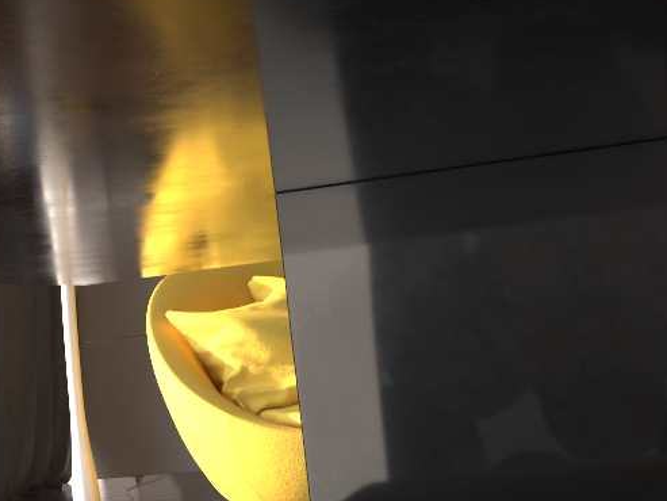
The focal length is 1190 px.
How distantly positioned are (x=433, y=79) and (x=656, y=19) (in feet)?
0.23

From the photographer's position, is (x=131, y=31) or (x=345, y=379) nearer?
(x=131, y=31)

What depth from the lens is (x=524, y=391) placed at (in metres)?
0.57

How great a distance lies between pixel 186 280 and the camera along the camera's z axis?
161 inches

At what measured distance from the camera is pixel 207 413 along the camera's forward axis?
11.3 ft

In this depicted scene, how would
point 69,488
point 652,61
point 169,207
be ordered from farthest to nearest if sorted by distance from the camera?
1. point 69,488
2. point 169,207
3. point 652,61

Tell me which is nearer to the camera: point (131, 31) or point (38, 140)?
point (131, 31)

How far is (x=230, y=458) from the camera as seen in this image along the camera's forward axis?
341 cm

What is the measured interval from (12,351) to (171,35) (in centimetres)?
530

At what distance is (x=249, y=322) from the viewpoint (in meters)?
3.71

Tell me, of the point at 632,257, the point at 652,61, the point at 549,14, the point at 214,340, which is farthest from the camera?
the point at 214,340

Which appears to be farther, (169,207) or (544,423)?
(169,207)

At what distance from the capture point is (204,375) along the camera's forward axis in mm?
3713

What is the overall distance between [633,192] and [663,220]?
0.7 inches

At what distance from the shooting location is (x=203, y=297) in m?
4.08

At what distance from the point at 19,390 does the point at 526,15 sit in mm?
5335

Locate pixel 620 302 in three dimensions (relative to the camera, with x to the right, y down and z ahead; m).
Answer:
(0.13, 0.02, 0.56)

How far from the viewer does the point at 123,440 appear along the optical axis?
6108 mm

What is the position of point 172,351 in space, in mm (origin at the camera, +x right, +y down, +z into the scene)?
(-494, 308, 3686)

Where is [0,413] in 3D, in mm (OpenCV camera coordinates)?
(-1402, 684, 5082)

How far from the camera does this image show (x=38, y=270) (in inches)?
36.8

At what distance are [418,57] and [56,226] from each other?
362mm

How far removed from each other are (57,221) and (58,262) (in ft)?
0.91
